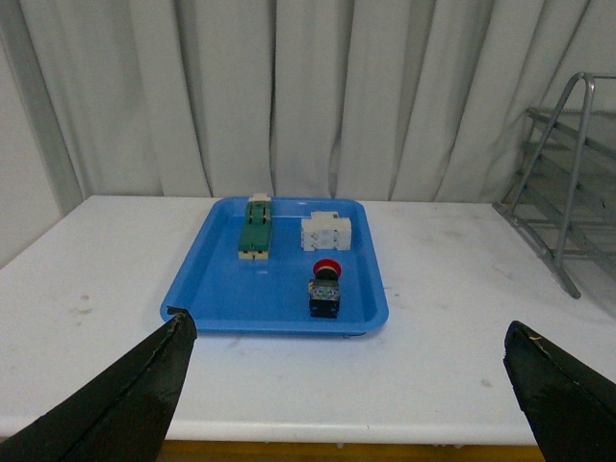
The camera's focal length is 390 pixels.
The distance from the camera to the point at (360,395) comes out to 15.1 inches.
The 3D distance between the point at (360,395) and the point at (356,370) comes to 1.2 inches.
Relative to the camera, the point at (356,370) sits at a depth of 16.1 inches.
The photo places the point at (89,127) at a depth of 26.3 inches.
